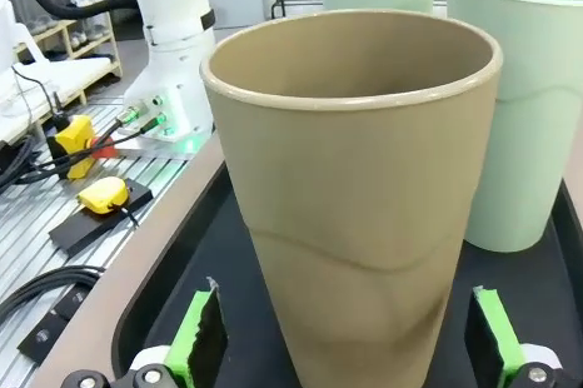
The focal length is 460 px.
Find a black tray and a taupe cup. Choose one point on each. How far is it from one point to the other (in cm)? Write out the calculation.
Black tray: at (548, 284), depth ≈ 24.3 cm
Taupe cup: at (353, 114), depth ≈ 9.4 cm
Offset in the image plane ≈ 14.4 cm
Depth offset = 24.3 - 9.4 = 14.9 cm
Straight-line distance = √(offset in the image plane² + depth offset²) = √(14.4² + 14.9²) = 20.7 cm
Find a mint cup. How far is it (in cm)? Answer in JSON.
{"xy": [546, 20], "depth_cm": 17.7}
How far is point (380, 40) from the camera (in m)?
0.160
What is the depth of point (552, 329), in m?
0.216
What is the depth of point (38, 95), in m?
0.794
